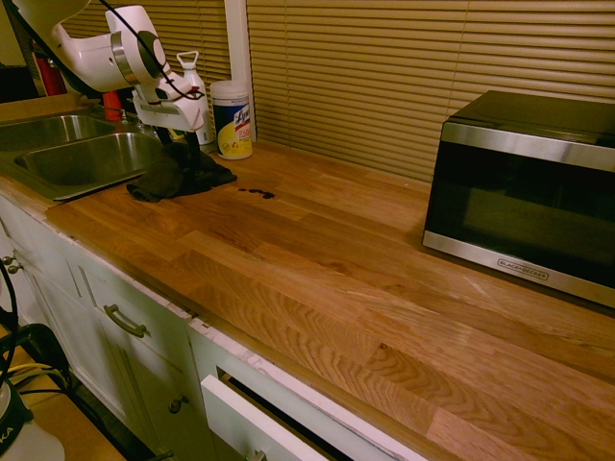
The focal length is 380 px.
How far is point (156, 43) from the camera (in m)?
0.720
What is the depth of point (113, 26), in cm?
73.4
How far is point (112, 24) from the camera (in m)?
0.733
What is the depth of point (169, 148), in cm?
96.1
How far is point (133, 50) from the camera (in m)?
0.682
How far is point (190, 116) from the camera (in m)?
0.825
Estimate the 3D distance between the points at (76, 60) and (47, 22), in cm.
13.1
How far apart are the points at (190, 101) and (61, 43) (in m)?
0.253
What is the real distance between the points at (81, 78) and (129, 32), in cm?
12.1
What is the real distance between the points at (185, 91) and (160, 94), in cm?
5.1
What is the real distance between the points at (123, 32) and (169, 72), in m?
0.137
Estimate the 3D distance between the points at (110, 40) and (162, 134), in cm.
27.5
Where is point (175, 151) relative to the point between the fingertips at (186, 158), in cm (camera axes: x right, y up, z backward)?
-3.4, 2.2, -1.2
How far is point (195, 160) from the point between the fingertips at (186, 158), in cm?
5.1
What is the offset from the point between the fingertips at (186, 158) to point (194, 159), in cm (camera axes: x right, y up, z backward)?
3.1, -1.0, 4.0
